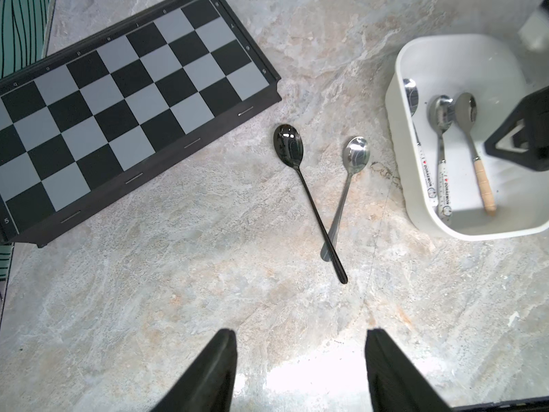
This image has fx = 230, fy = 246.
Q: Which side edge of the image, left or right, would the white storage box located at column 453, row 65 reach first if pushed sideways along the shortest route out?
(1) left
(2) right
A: 2
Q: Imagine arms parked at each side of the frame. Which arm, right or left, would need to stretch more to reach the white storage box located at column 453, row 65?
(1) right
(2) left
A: 2
